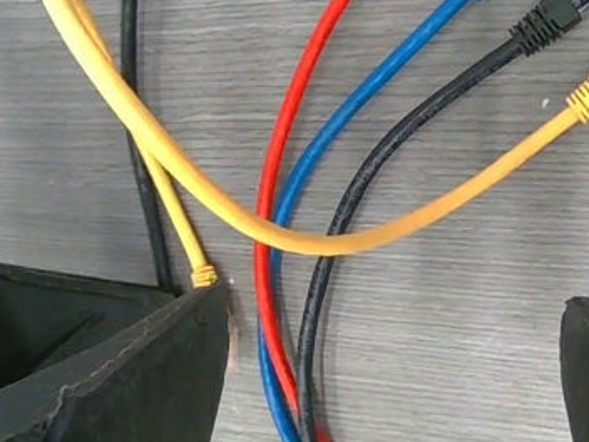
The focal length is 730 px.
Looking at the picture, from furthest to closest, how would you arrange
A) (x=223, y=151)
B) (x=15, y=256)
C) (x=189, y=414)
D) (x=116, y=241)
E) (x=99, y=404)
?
(x=15, y=256) > (x=116, y=241) > (x=223, y=151) > (x=189, y=414) > (x=99, y=404)

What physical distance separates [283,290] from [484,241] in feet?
0.281

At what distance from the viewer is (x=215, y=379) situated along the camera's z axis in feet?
0.479

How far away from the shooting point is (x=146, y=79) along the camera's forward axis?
0.318 m

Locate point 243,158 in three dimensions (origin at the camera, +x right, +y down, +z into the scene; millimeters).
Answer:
(-19, -26, 302)

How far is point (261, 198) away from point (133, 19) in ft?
0.320

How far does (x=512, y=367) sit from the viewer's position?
0.862 feet

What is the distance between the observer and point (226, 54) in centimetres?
30.1

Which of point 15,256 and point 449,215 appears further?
point 15,256

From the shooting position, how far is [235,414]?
31.5 centimetres

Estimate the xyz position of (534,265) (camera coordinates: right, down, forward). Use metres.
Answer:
(0.088, 0.016, 0.256)

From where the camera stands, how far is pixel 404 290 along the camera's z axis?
27.8 centimetres

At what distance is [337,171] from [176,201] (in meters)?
0.070

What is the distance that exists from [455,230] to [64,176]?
17.9 cm

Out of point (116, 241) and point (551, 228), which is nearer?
point (551, 228)

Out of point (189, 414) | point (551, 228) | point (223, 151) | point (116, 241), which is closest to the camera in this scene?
point (189, 414)

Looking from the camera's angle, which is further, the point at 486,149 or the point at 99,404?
the point at 486,149

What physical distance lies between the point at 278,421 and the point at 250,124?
4.78 inches

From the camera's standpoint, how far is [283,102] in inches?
10.82

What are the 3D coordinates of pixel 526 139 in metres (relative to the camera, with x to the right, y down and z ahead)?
(0.079, -0.028, 0.238)

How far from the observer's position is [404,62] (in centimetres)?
25.8

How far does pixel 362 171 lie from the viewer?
0.871 feet

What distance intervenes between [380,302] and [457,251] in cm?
3.7
